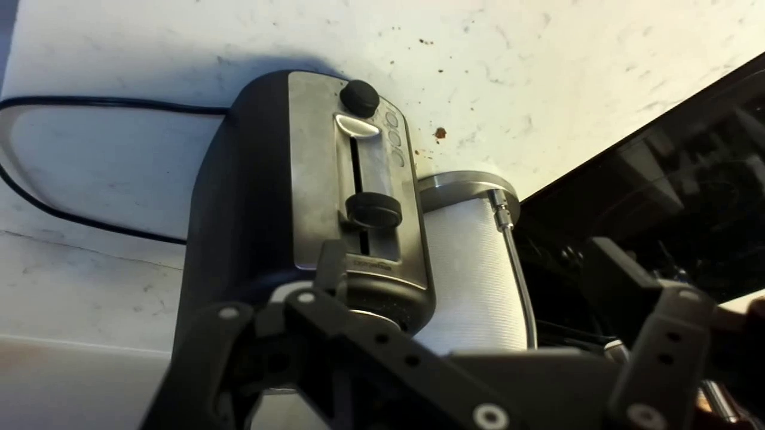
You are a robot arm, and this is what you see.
Checking: how far is the little black lever from my camera right now?
[A] 25.7 cm
[B] 39.8 cm
[C] 95.1 cm
[D] 61.5 cm
=> [A] 25.7 cm
How wide does the little black lever measure? Answer in centimeters.
=> 2.2 cm
Camera distance of the toaster?
[A] 26.5 cm
[B] 125.2 cm
[C] 57.6 cm
=> [A] 26.5 cm
Compute the real length of the little black lever.
[A] 1.1 cm
[B] 1.9 cm
[C] 3.3 cm
[D] 0.7 cm
=> [C] 3.3 cm
